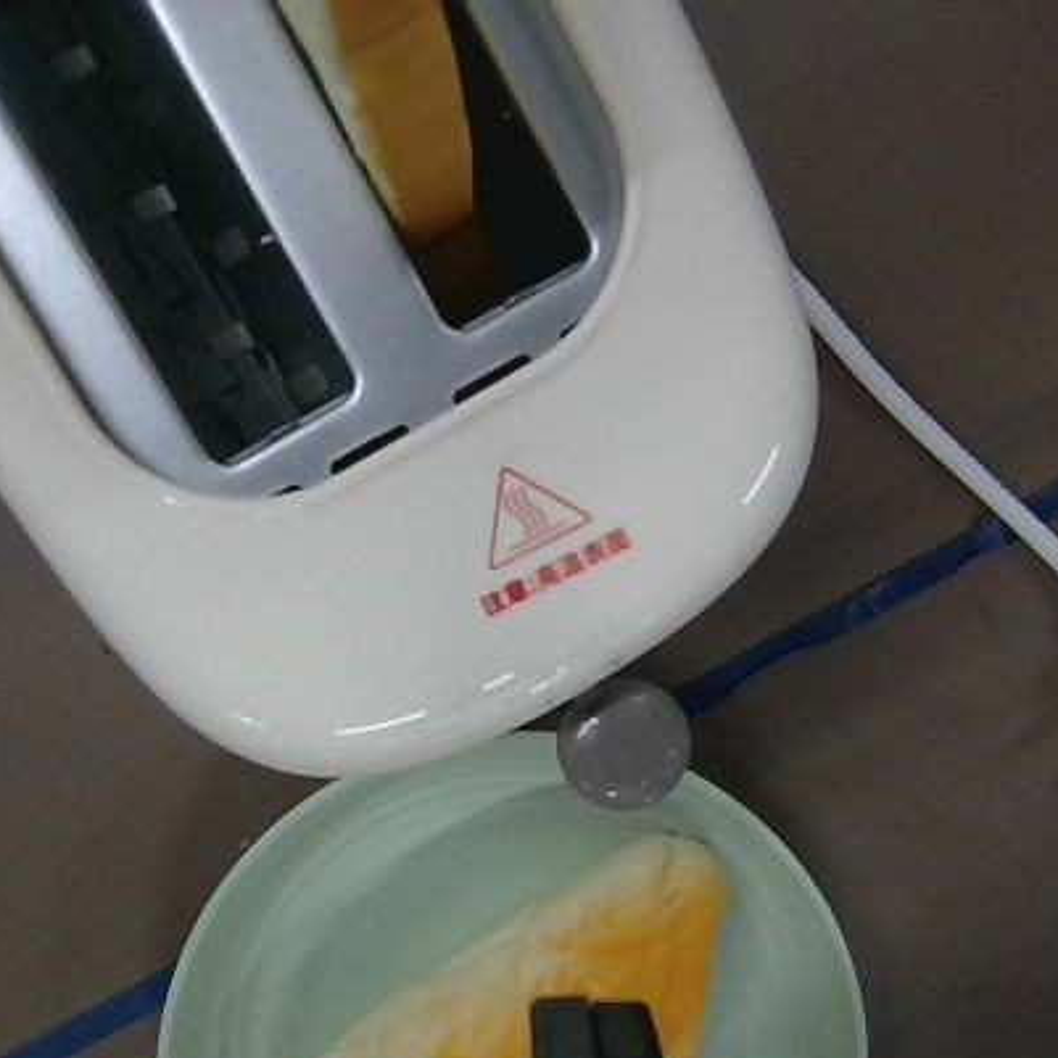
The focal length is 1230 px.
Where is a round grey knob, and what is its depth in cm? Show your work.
Pixel: (618, 745)
Opposite edges: (558, 744), (689, 744)
Size in the image = 689 - 558 = 131 px
True size ~ 2.4 cm
Distance = focal length * true size / size in the image = 1230 * 2.4 / 131 = 22.5 cm
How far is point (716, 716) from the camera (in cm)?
35.8
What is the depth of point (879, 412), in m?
0.351
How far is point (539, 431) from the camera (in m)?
0.187
